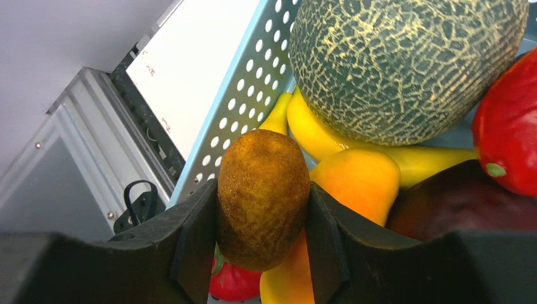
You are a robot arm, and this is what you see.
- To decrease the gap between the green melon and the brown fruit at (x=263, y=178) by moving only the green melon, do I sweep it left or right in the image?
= left
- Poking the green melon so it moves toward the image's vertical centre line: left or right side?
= right
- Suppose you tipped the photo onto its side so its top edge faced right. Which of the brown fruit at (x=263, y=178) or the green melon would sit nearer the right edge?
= the green melon
